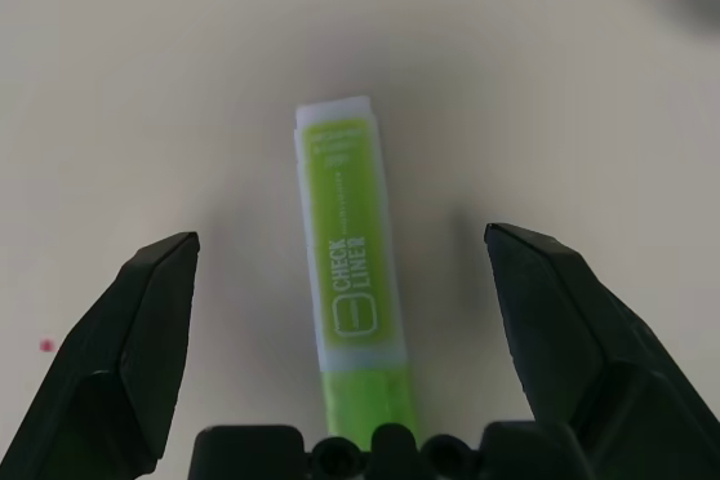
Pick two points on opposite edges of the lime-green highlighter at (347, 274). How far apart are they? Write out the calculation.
Actual span ≈ 2.4 cm
Opposite edges: (310, 279), (394, 268)
Span in the image = √((394 - 310)² + (279 - 268)²) = 85 px
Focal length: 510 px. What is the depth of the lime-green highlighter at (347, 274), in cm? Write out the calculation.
Distance = focal length · actual span / span in the image = 510 · 2.4 / 85 = 14.4 cm
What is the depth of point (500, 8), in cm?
15.3
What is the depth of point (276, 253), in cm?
16.4
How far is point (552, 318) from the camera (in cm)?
9.0
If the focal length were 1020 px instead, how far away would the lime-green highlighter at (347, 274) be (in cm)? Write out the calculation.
Distance = focal length · actual span / span in the image = 1020 · 2.4 / 85 = 28.8 cm
